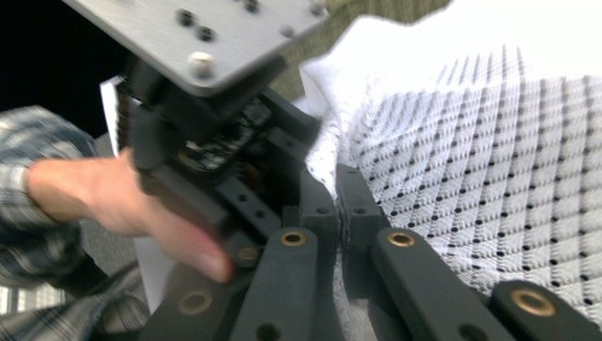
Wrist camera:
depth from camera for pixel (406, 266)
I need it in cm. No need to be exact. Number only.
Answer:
6
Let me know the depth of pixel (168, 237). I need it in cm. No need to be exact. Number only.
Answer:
14
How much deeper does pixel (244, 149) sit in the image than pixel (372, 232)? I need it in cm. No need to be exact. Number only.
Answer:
6
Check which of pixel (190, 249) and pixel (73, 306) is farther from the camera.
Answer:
pixel (73, 306)
